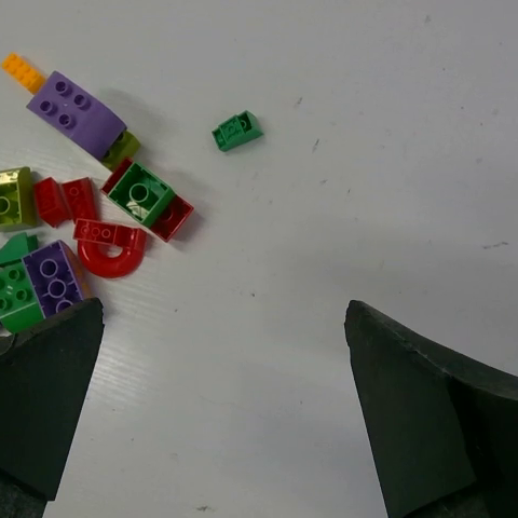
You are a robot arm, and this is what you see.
- If this photo were flipped left-to-right, would the red arch be to the right or left of the lone green brick at [239, 130]?
- right
- Would packing the red arch away shrink the tally of items left of the gripper in the camera's view?
- yes
- Suppose a haze effect is added that grows stronger toward the bottom of the picture; which of the red arch or the lone green brick at [239, 130] looks hazier?
- the red arch
